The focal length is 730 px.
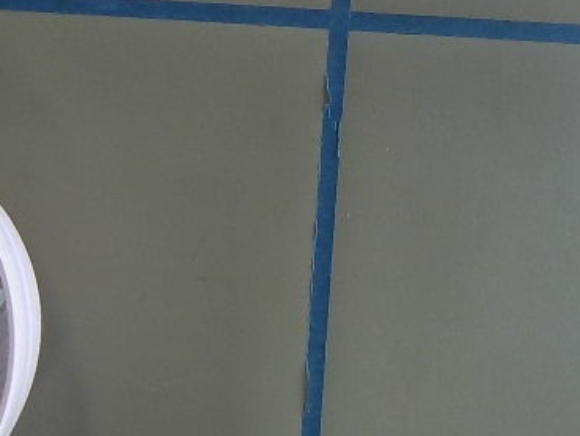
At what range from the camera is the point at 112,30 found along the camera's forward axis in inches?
15.48

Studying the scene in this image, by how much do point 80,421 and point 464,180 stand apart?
0.240m

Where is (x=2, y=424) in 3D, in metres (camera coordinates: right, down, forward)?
(-0.114, 0.082, 0.295)

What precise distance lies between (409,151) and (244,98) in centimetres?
9.1

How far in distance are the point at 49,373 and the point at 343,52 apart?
0.230 m

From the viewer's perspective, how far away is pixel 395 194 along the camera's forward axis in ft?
1.247

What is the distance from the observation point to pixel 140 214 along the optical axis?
39.1 centimetres

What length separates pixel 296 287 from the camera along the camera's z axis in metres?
0.384

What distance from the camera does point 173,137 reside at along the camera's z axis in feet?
1.279

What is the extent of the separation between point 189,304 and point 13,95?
145mm

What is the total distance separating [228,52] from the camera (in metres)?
0.388

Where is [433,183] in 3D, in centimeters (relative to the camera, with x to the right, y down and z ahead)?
(7.5, -1.8, 37.9)

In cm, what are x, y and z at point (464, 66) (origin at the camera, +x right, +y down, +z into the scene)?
(9.2, -7.9, 37.8)

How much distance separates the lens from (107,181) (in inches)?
15.44

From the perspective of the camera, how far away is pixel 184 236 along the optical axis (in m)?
0.389

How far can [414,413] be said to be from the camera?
14.88 inches

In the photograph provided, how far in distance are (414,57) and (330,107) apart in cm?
5.1

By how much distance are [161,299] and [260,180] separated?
0.082 m
